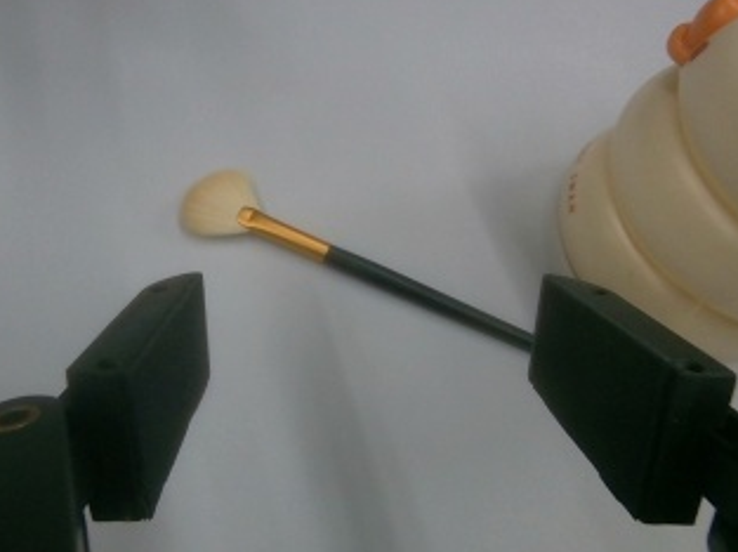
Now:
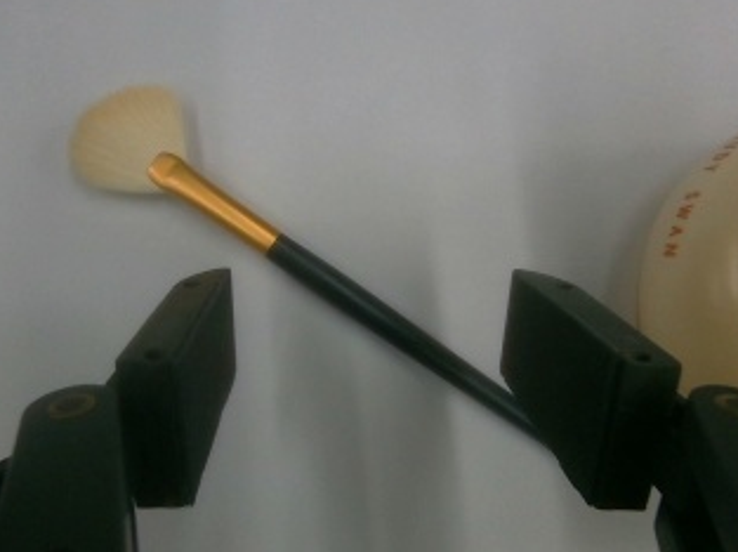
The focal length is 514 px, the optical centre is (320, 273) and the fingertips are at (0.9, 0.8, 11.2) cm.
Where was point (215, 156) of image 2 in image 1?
[279, 205]
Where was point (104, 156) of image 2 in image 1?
[207, 214]
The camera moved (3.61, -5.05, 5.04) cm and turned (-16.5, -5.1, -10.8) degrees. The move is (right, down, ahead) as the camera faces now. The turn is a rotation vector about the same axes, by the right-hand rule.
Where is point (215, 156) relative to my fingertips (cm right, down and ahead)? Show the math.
In image 1: (279, 205)
Lens distortion: small
With the camera's turn undone = (279, 205) rotated by (16.5, 5.1, 10.8) degrees = (353, 42)
Disparity in x = 353 - 215 = 138 px
Pixels from centre = 353 - 320 = 33 px
Depth = (focal length * move right - pixels from centre * move ahead) / disparity = (514 * 3.61 - 33 * 5.04) / 138 = (1855.54 - 166.32) / 138 = 1689.22 / 138 = 12.2 cm
Right of the camera = (x - centre x) * depth / focal length = (215 - 320) * 12.2 / 514 = -2.5 cm
Down from the camera = (y - centre y) * depth / focal length = (156 - 273) * 12.2 / 514 = -2.8 cm
Offset = (right, down, depth) - fingertips = (-2.5, -2.8, 12.2) - (0.9, 0.8, 11.2) = (-3.4, -3.6, 1.0) cm
Between the fingers? no
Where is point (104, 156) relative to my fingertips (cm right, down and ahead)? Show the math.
In image 1: (207, 214)
Lens distortion: small
With the camera's turn undone = (207, 214) rotated by (16.5, 5.1, 10.8) degrees = (275, 39)
Disparity in x = 275 - 104 = 171 px
Pixels from centre = 275 - 320 = -45 px
Depth = (focal length * move right - pixels from centre * move ahead) / disparity = (514 * 3.61 - (-45) * 5.04) / 171 = (1855.54 - (-226.8)) / 171 = 2082.34 / 171 = 12.2 cm
Right of the camera = (x - centre x) * depth / focal length = (104 - 320) * 12.2 / 514 = -5.1 cm
Down from the camera = (y - centre y) * depth / focal length = (156 - 273) * 12.2 / 514 = -2.8 cm
Offset = (right, down, depth) - fingertips = (-5.1, -2.8, 12.2) - (0.9, 0.8, 11.2) = (-6.0, -3.6, 1.0) cm
Between the fingers? no
